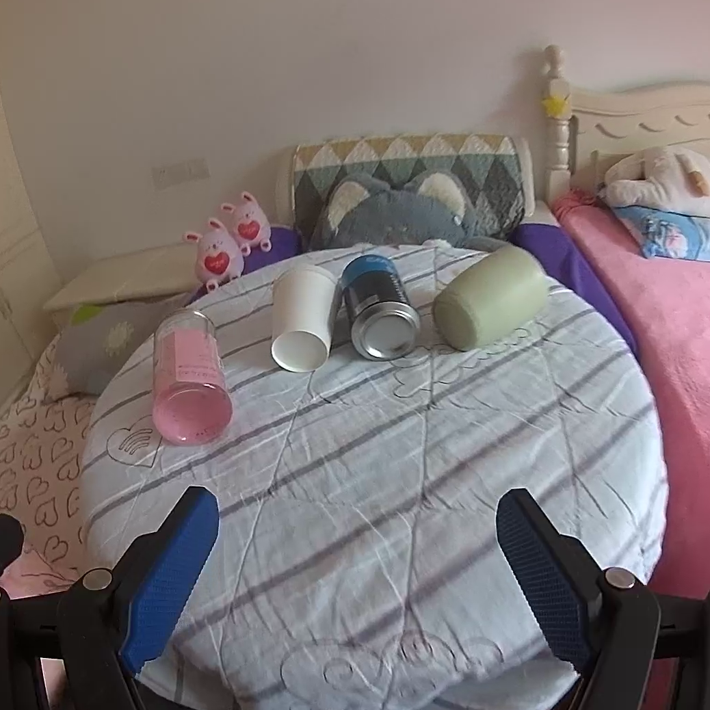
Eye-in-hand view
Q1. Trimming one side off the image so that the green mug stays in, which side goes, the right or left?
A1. Left

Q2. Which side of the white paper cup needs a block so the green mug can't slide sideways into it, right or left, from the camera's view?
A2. Right

